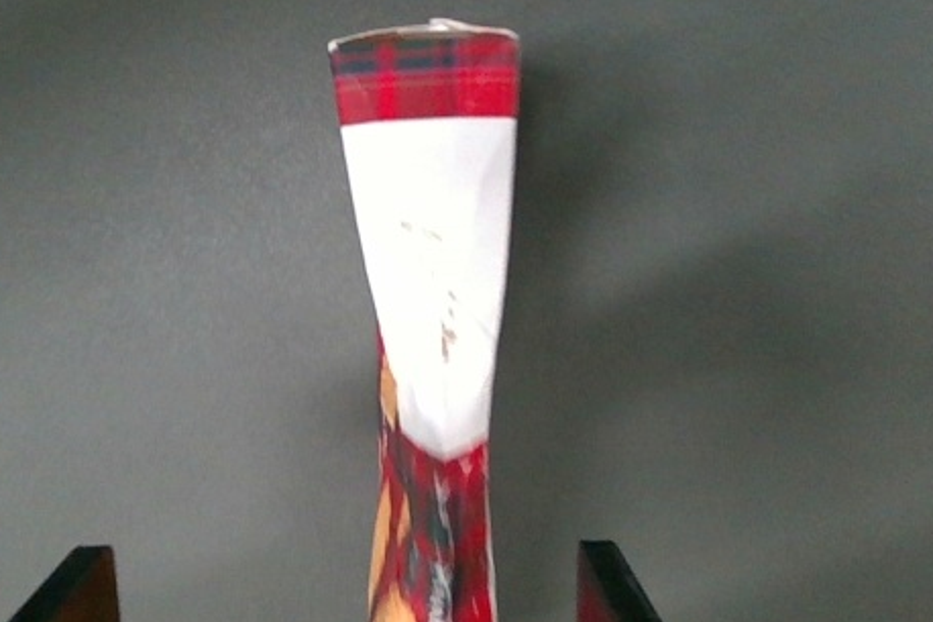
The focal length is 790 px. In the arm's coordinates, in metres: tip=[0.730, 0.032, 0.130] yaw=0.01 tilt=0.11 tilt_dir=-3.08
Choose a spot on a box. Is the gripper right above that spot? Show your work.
Box: at (432, 308)
Going straight down, the gripper lands at: (400, 385)
Offset right in the image ~ 0.017 m
Offset up in the image ~ 0.047 m
Image right, in the arm's axes = (cos(yaw), sin(yaw)) = (cos(0.01), sin(0.01)) = (1.000, 0.010)
Image up, in the arm's axes = (-sin(yaw), cos(yaw)) = (-0.010, 1.000)
Move = offset right * image right + offset up * image up = 0.017 * (1.000, 0.010) + 0.047 * (-0.010, 1.000) = (0.017, 0.047) m
Goal = tip + move = (0.730, 0.032) + (0.017, 0.047) = (0.747, 0.079) m
Length of the move = sqrt(0.017**2 + 0.047**2) = 0.050 m
Lined up (within 0.02 m)? 0.050 >= 0.02, so no
